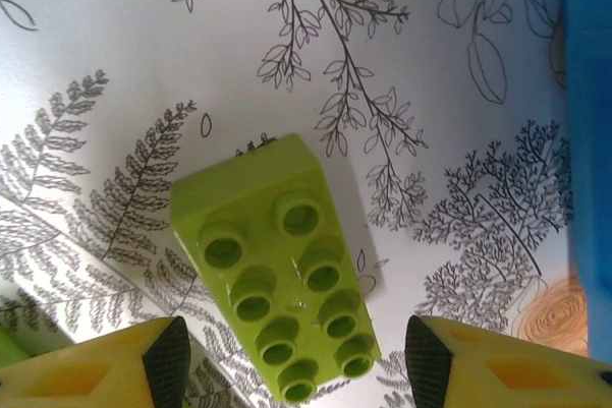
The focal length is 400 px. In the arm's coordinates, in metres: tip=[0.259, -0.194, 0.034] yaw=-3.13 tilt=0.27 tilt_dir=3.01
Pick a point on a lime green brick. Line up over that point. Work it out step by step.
Lime green brick: at (276, 271)
Spot straight below the gripper: (296, 333)
Offset right in the image: about -0.004 m
Offset up in the image: about 0.020 m
Image right, in the arm's axes = (cos(yaw), sin(yaw)) = (cos(-3.13), sin(-3.13)) = (-1.000, -0.012)
Image up, in the arm's axes = (-sin(yaw), cos(yaw)) = (0.012, -1.000)
Move = offset right * image right + offset up * image up = -0.004 * (-1.000, -0.012) + 0.020 * (0.012, -1.000) = (0.004, -0.020) m
Target = tip + move = (0.259, -0.194) + (0.004, -0.020) = (0.263, -0.214) m
Length of the move = sqrt(0.004^2 + (-0.020)^2) = 0.02040 m
Already lined up (within 0.02 m)? 0.02040 >= 0.02, so no
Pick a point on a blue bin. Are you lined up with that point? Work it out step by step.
Blue bin: at (587, 149)
Spot straight below the gripper: (296, 333)
Offset right in the image: about 0.061 m
Offset up in the image: about 0.042 m
Image right, in the arm's axes = (cos(yaw), sin(yaw)) = (cos(-3.13), sin(-3.13)) = (-1.000, -0.012)
Image up, in the arm's axes = (-sin(yaw), cos(yaw)) = (0.012, -1.000)
Move = offset right * image right + offset up * image up = 0.061 * (-1.000, -0.012) + 0.042 * (0.012, -1.000) = (-0.060, -0.043) m
Target = tip + move = (0.259, -0.194) + (-0.060, -0.043) = (0.199, -0.237) m
Length of the move = sqrt((-0.060)^2 + (-0.043)^2) = 0.074 m
Lined up (within 0.02 m)? 0.074 >= 0.02, so no
